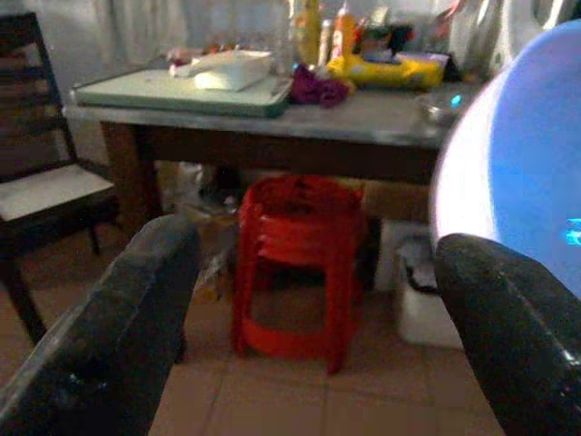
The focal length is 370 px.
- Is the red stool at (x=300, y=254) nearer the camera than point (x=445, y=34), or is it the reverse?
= red stool at (x=300, y=254)
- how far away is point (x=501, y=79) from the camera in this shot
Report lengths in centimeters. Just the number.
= 14.4
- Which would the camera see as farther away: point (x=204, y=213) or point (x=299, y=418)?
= point (x=204, y=213)
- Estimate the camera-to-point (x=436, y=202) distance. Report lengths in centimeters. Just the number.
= 16.2
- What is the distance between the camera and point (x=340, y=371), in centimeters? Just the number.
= 105.4
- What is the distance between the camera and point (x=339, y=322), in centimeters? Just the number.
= 95.4
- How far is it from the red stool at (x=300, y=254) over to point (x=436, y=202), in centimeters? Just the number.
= 71.0
